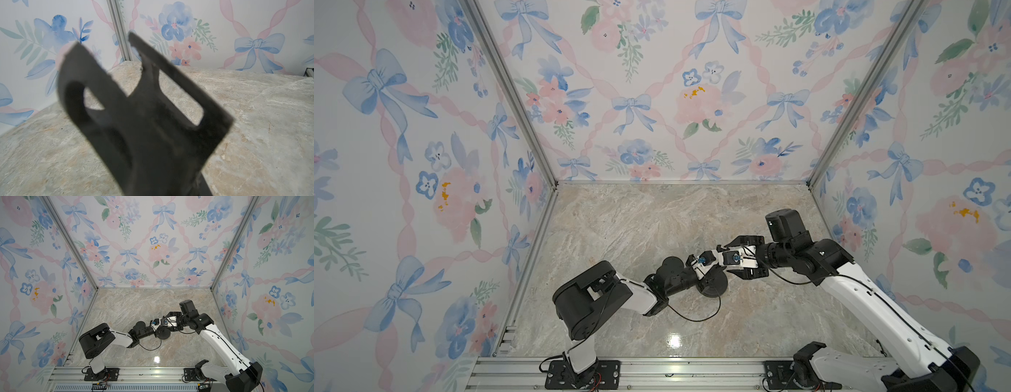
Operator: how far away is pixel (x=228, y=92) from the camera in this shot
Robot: 37.6 centimetres.
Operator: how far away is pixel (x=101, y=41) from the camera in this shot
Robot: 62.7 centimetres.
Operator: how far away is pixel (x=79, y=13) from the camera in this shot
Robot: 53.3 centimetres.
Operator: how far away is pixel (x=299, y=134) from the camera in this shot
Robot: 24.4 centimetres.
